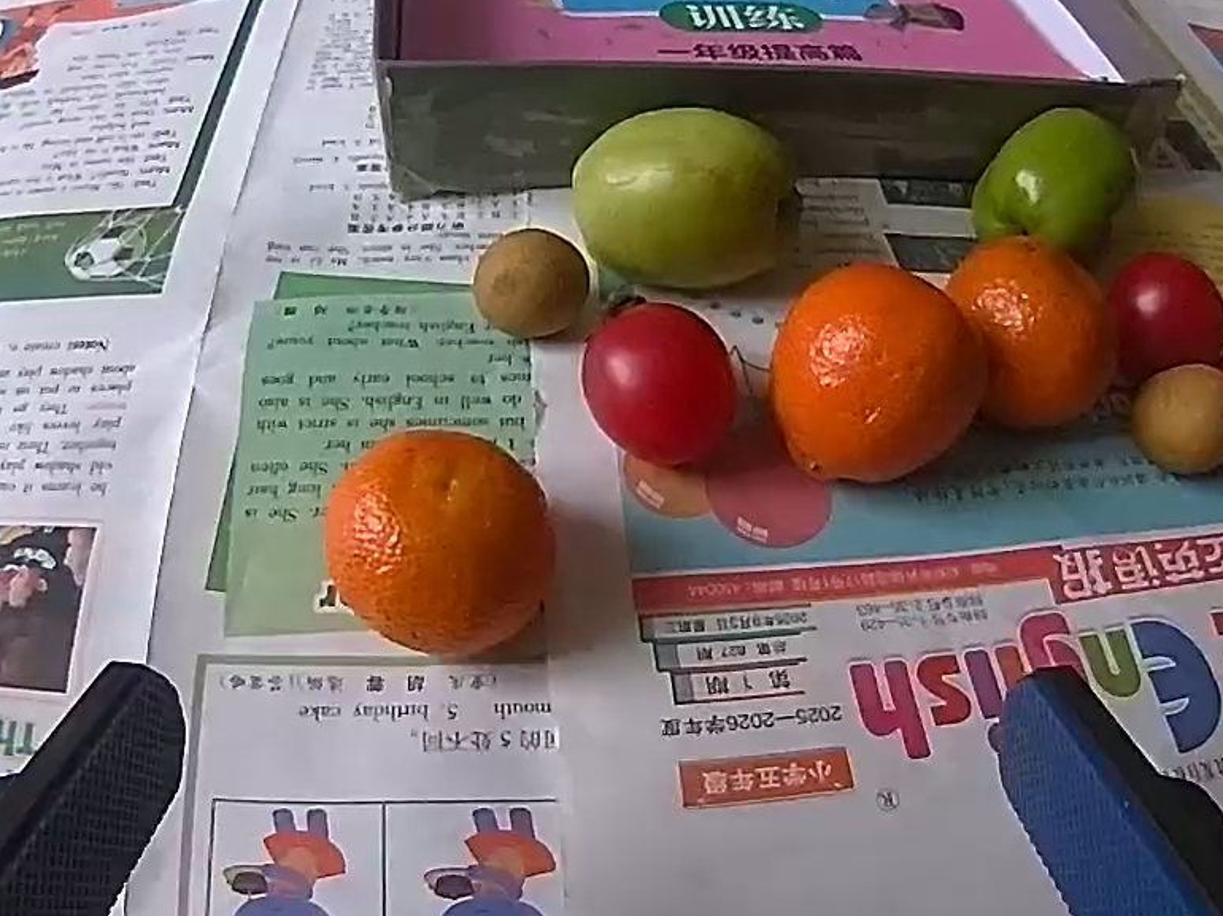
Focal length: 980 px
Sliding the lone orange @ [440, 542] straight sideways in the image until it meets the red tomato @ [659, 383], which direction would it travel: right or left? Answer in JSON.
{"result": "right"}
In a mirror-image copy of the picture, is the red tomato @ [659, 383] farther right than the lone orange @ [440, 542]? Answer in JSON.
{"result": "no"}
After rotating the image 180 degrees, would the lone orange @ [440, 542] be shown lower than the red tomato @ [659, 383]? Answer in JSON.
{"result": "no"}
